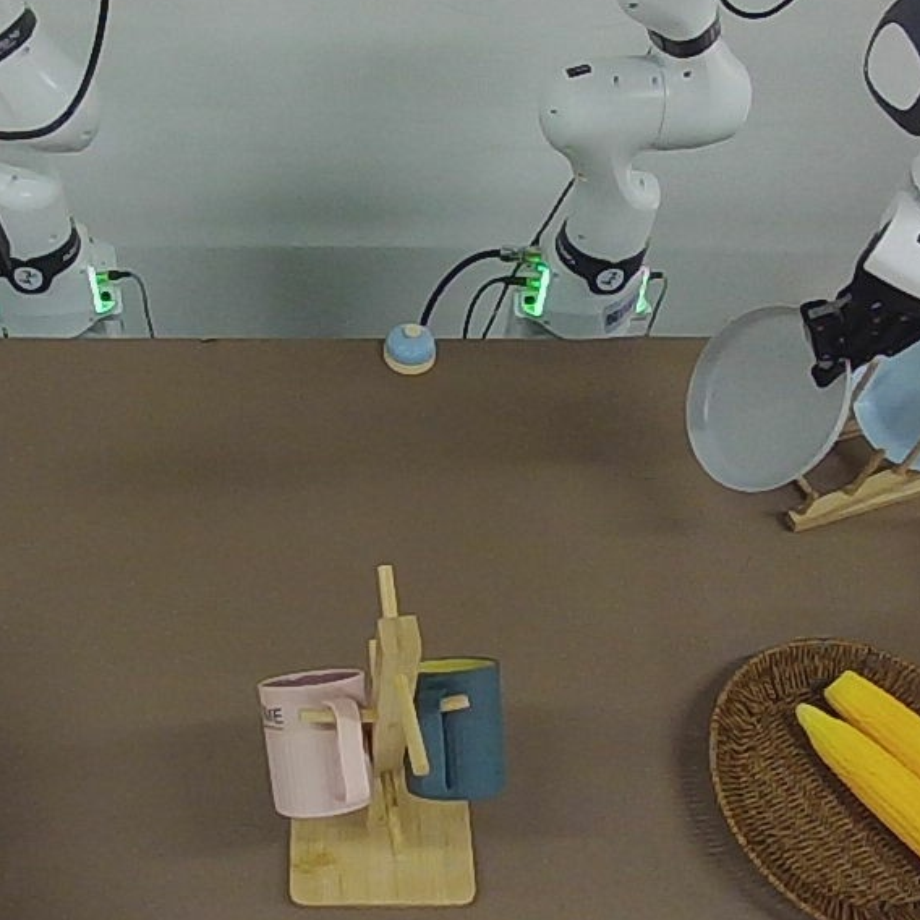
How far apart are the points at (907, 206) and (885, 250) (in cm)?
4.1
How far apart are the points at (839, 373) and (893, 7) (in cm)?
31.8
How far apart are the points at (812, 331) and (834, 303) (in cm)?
2.9
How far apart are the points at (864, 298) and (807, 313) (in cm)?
4.4
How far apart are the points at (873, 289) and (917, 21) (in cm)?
19.9
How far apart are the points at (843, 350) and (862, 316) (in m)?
0.04
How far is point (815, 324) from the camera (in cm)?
85.1
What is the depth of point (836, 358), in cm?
89.4
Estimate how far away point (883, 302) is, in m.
0.81
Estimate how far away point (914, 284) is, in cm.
73.5
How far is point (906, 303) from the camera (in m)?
0.81
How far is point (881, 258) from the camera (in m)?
0.74
